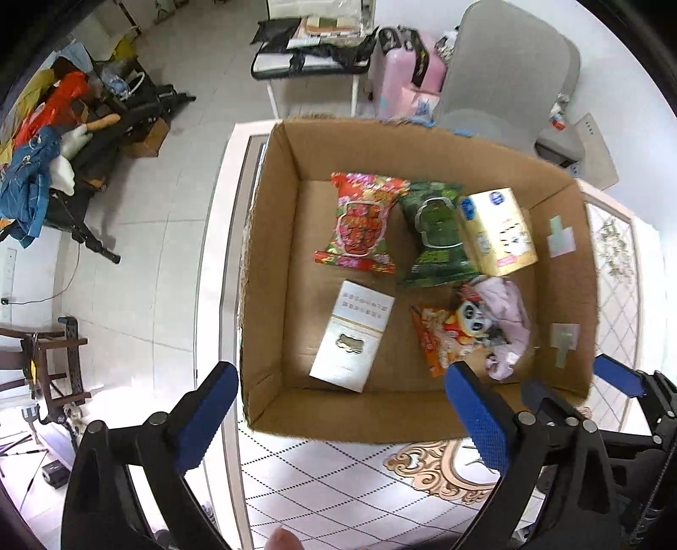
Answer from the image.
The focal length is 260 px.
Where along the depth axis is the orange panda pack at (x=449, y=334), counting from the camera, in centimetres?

Roughly 23.3 cm.

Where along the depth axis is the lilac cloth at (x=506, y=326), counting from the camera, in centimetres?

Roughly 22.7 cm.

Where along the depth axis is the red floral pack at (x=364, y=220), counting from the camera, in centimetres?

Roughly 25.4 cm.

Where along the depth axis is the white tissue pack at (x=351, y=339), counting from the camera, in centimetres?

Roughly 25.6 cm.

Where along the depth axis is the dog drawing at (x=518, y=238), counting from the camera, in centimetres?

Roughly 23.2 cm.

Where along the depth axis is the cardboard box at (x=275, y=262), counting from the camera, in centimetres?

Roughly 23.2 cm.

